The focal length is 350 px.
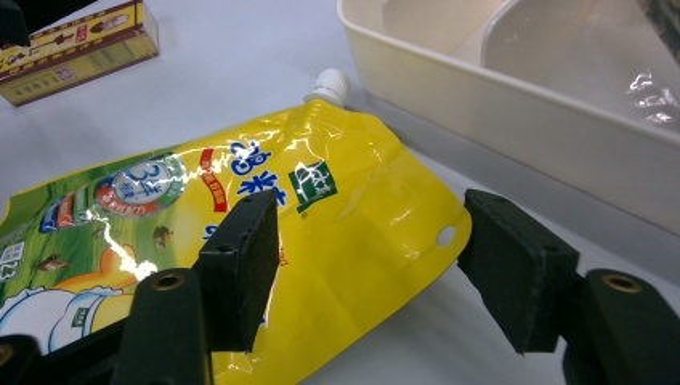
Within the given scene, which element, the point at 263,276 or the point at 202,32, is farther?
the point at 202,32

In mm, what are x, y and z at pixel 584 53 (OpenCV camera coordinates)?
(137, -78, 192)

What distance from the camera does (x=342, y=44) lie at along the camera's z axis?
0.24 metres

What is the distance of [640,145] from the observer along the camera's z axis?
0.11 metres

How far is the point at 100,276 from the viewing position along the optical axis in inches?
5.60

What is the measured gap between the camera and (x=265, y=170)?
17.3 cm

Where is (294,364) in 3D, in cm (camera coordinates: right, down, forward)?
(-1.2, 4.8, 9.7)

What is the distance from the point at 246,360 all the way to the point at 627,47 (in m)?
0.24

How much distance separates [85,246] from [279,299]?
9.7cm

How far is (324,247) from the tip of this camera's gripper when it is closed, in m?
0.02

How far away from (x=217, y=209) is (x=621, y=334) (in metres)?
0.15

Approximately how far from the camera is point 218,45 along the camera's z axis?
27.4 centimetres

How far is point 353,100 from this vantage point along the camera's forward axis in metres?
0.21

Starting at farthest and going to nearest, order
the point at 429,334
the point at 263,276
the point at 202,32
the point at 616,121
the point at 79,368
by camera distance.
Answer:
1. the point at 202,32
2. the point at 429,334
3. the point at 616,121
4. the point at 263,276
5. the point at 79,368

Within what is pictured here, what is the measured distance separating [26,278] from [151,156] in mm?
73

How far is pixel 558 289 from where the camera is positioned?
0.07 m

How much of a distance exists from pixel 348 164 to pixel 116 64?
0.774ft

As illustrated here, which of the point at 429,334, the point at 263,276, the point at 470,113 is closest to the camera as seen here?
the point at 263,276

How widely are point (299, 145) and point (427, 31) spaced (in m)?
0.09

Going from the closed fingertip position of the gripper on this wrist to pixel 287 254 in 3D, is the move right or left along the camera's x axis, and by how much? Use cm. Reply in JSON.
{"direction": "left", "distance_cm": 2.8}

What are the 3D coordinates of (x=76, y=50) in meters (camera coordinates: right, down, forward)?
(-0.202, -0.110, 0.266)

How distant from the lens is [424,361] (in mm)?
124

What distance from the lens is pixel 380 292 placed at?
0.332 ft

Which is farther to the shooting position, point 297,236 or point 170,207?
point 170,207

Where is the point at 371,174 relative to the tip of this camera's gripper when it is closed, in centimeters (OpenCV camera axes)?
(0.5, -1.6, 3.7)

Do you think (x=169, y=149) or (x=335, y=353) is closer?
(x=335, y=353)

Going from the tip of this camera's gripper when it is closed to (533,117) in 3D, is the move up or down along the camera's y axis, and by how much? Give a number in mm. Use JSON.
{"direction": "up", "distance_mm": 37}
